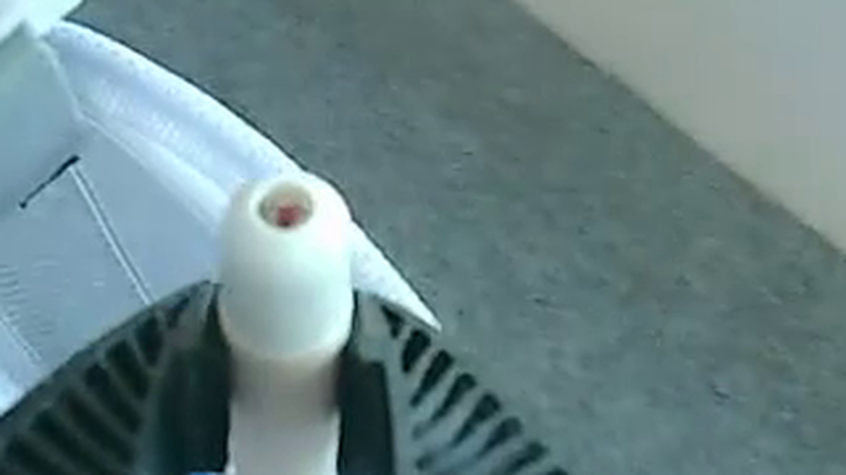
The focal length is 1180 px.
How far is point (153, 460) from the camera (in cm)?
10.1
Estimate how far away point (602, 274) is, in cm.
46.6
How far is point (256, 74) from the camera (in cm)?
53.3
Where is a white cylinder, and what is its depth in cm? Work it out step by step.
Location: (290, 305)
Edge pixels: (232, 349), (342, 349)
Size in the image = 342 - 232 = 110 px
Actual size ≈ 1.1 cm
Distance = focal length · actual size / size in the image = 1180 · 1.1 / 110 = 11.8 cm
